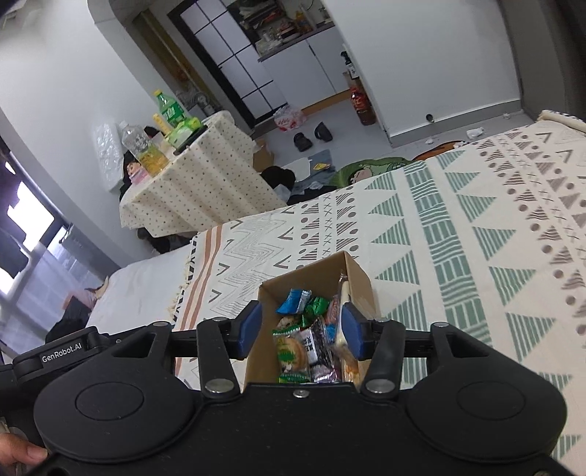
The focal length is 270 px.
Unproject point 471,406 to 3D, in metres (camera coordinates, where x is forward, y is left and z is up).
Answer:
(0.042, -0.037, -0.036)

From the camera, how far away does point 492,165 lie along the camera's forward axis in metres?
0.437

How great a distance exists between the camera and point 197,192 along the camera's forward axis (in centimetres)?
85.9

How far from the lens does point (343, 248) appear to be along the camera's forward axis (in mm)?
520

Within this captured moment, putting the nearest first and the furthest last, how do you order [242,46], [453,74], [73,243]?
[453,74] < [73,243] < [242,46]

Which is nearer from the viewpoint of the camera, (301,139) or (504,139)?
(504,139)

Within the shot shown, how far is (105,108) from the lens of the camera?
1.334 meters

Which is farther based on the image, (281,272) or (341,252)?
(281,272)

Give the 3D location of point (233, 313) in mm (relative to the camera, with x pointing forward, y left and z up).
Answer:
(555, 143, -155)

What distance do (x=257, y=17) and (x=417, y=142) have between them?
223.1cm

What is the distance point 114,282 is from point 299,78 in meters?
2.324

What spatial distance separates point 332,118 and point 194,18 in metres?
2.111

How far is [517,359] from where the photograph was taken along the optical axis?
0.744 feet

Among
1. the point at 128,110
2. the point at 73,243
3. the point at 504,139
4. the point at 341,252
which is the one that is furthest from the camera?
the point at 73,243

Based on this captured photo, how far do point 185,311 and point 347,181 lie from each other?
1.130 metres

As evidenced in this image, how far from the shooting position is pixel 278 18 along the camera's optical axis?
84.11 inches

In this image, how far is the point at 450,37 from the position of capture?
0.943m

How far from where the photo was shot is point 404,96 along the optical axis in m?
1.255

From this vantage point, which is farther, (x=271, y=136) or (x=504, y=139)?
(x=271, y=136)

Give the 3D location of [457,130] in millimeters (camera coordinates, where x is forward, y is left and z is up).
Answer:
(1276, -888, 623)

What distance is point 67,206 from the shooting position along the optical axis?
47.74 inches

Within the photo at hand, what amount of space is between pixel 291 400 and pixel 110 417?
4.0cm

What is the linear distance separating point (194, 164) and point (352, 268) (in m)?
0.678
